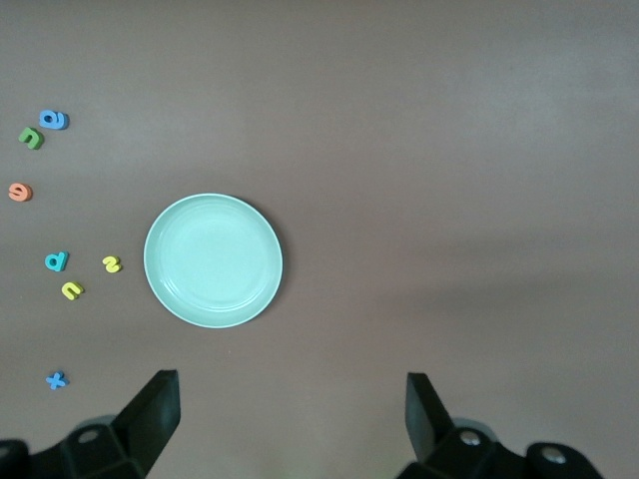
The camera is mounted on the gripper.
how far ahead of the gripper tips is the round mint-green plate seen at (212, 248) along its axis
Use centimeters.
about 41.1 cm

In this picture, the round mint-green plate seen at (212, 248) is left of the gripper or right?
left

